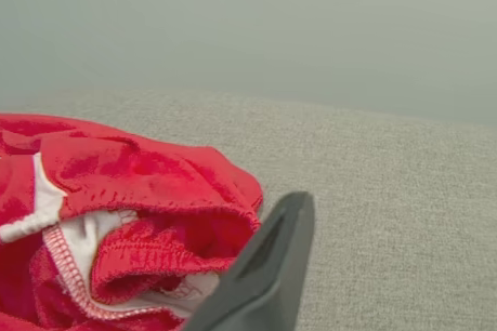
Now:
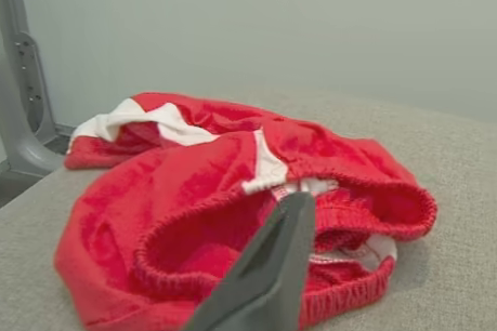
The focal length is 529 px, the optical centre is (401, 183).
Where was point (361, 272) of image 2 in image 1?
[174, 320]
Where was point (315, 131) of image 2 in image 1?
[127, 144]
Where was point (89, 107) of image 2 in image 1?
out of view
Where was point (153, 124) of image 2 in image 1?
out of view
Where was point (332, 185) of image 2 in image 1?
[128, 217]
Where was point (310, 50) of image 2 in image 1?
[178, 38]
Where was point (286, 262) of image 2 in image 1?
on the gripper
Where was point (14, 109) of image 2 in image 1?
out of view
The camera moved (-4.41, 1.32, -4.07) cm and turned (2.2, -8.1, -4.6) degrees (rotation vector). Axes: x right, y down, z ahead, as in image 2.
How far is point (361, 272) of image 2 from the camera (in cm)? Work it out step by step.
In image 1: (174, 320)
Lens distortion: small
With the camera's turn undone = (174, 320) rotated by (-2.2, 8.1, 4.6) degrees = (246, 319)
Disparity in x = 246 - 361 = -115 px
Pixels from centre = 246 - 401 = -155 px
Depth = (focal length · move right - pixels from centre · move ahead) / disparity = (529 · (-4.41) - (-155) · (-4.07)) / (-115) = (-2332.89 - 630.85) / (-115) = -2963.74 / (-115) = 25.8 cm
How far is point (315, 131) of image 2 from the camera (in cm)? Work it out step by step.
In image 1: (127, 144)
Lens distortion: small
With the camera's turn undone = (127, 144) rotated by (-2.2, 8.1, 4.6) degrees = (219, 148)
Disparity in x = 219 - 315 = -96 px
Pixels from centre = 219 - 401 = -182 px
Depth = (focal length · move right - pixels from centre · move ahead) / disparity = (529 · (-4.41) - (-182) · (-4.07)) / (-96) = (-2332.89 - 740.74) / (-96) = -3073.63 / (-96) = 32.0 cm
